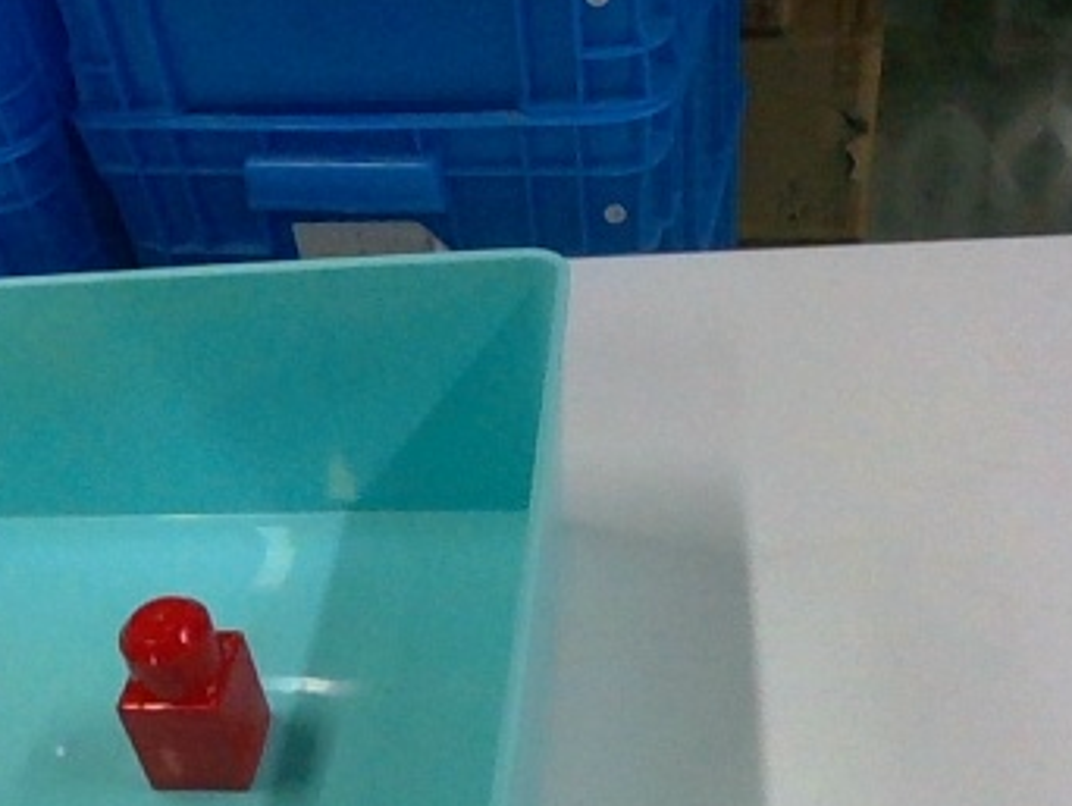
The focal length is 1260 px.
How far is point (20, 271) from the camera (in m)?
0.707
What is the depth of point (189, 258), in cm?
72.3
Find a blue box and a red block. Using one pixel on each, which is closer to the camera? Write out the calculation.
Blue box: at (305, 450), depth ≈ 43.4 cm
Red block: at (195, 704), depth ≈ 34.7 cm
Compare the depths: 34.7 < 43.4
Closer to the camera: red block
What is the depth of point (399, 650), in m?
0.396
